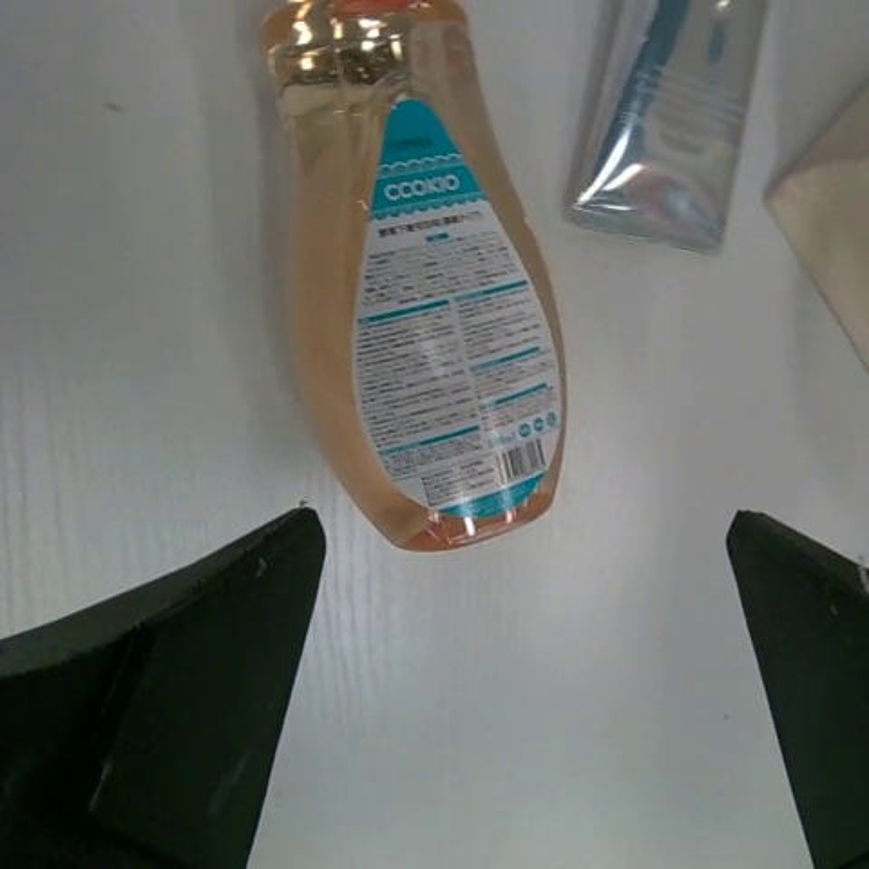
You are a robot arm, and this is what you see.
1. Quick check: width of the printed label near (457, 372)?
59 millimeters, roughly.
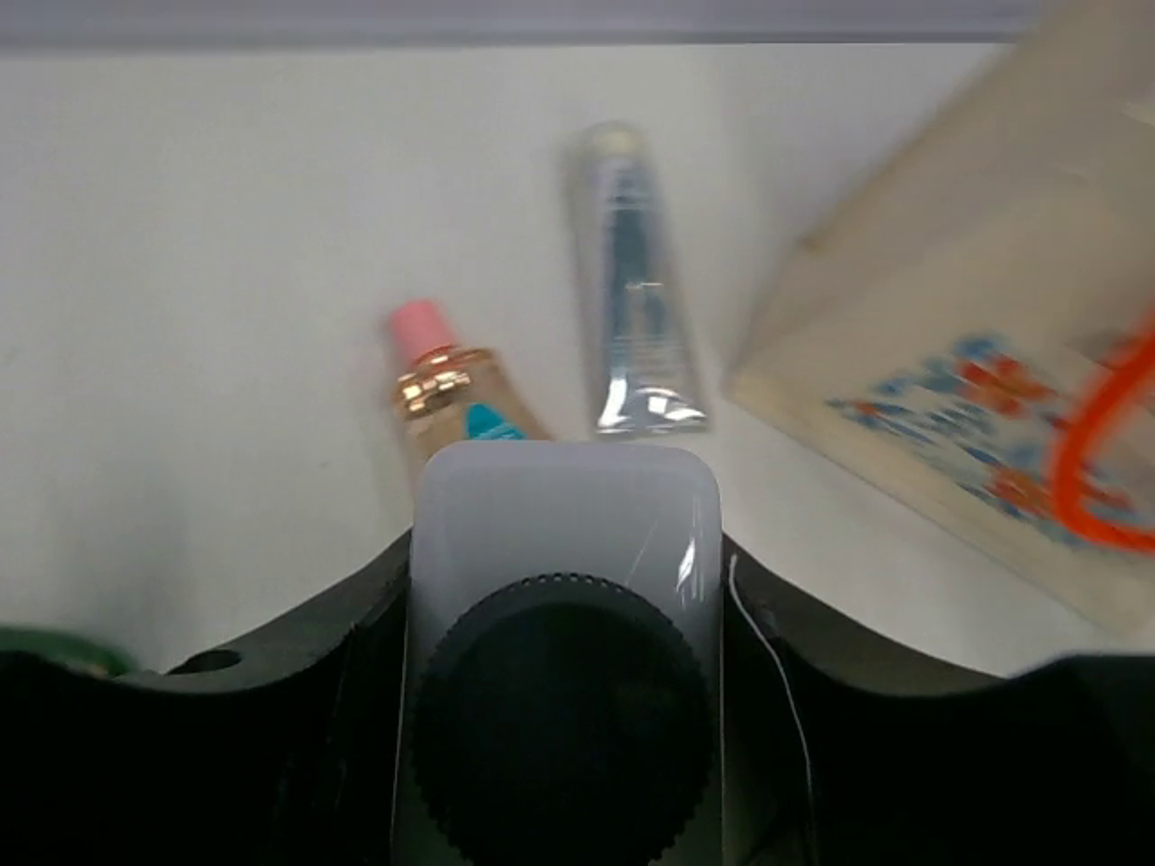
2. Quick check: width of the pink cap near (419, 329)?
30 millimeters, roughly.
